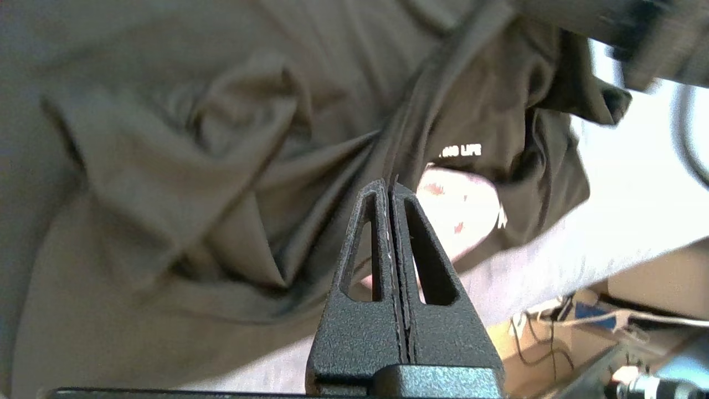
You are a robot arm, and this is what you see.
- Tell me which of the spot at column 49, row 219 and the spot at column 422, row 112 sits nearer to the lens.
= spot at column 49, row 219
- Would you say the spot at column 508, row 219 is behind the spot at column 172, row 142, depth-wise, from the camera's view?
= Yes.
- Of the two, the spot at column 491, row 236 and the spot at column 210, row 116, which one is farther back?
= spot at column 491, row 236
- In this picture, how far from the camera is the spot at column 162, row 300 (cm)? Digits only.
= 19.6
